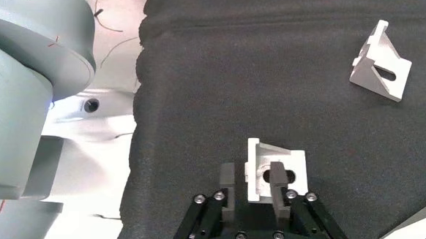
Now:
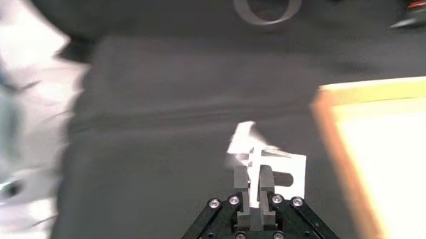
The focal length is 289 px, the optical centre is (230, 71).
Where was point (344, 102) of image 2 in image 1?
out of view
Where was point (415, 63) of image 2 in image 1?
out of view
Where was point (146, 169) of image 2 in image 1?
[237, 80]
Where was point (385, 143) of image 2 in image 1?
out of view
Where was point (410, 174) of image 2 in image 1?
out of view
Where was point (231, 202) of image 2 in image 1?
on the gripper
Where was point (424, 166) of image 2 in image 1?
out of view
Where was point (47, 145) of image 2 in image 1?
[115, 70]
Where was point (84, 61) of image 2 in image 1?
out of view
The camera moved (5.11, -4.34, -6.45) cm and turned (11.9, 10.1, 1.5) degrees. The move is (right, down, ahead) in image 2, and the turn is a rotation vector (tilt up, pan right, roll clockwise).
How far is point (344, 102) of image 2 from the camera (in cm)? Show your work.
Same point in image 1: out of view, so can't triangulate
Estimated depth ≈ 35.2 cm
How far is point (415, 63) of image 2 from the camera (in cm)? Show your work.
Same point in image 1: out of view, so can't triangulate
Estimated depth ≈ 41.8 cm
